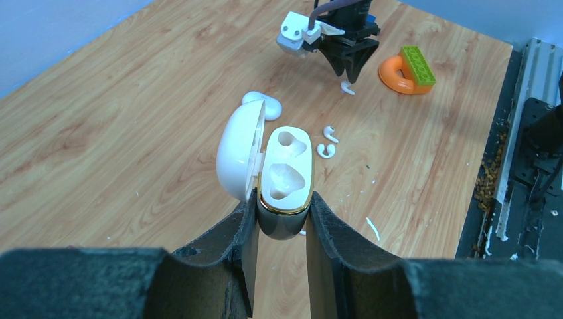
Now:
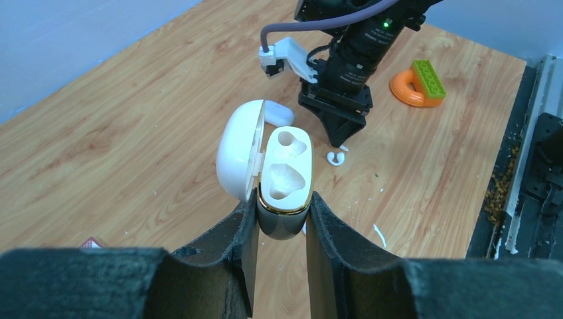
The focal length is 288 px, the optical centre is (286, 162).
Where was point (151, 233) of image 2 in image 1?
[136, 237]
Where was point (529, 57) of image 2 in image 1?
[515, 41]
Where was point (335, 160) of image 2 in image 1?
[325, 152]
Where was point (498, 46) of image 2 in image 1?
[485, 30]
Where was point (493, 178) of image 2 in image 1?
[483, 165]
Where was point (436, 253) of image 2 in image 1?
[429, 244]
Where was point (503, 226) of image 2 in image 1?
[493, 214]
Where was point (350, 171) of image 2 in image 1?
[341, 163]
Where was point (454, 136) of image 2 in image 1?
[444, 124]
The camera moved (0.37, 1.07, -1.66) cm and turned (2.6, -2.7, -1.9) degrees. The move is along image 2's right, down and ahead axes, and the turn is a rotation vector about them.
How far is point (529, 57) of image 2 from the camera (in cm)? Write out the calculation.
In image 1: (515, 41)
Lens distortion: small
Without the rotation = (515, 41) rotated by (-2.6, 2.7, 1.9) degrees = (537, 60)
Parallax in x = 537 − 529 = 8 px, too small to triangulate
Depth ≈ 66.3 cm
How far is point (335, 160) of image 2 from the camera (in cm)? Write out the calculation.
In image 1: (325, 152)
Lens distortion: small
Without the rotation = (325, 152) rotated by (-2.6, 2.7, 1.9) degrees = (339, 167)
Parallax in y = 167 − 160 = 7 px, too small to triangulate
Depth ≈ 45.8 cm
